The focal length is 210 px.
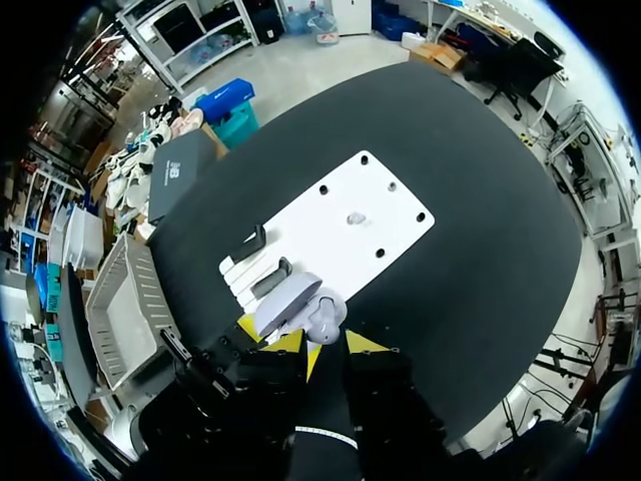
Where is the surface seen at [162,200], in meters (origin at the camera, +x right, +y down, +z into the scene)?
(-0.501, -0.157, 0.498)

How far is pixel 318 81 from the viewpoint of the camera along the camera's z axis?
1.35 meters

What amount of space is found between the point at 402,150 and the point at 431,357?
1.074ft

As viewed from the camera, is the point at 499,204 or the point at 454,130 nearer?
the point at 499,204

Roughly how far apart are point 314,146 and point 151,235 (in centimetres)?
39.5

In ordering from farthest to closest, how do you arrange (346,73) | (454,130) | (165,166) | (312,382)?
(346,73) → (165,166) → (454,130) → (312,382)

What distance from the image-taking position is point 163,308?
0.30 meters

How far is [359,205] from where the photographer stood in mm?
292

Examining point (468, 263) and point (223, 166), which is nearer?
point (468, 263)

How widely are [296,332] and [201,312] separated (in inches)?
11.12

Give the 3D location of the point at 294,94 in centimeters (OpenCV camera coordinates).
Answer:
(-24.2, -126.5, 135.0)

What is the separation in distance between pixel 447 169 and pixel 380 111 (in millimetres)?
167

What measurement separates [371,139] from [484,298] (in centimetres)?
31.8

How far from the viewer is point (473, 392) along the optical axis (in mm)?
226

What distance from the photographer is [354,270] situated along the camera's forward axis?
0.910 ft

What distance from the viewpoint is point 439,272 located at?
10.64 inches

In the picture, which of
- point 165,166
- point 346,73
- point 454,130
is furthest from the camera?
point 346,73

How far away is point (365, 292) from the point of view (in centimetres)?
27.9

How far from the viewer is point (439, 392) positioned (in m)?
0.24

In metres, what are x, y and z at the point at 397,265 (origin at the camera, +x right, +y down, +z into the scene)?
(0.099, 0.019, 0.279)

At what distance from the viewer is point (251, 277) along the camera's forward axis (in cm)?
29.3

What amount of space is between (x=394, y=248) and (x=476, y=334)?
194 mm
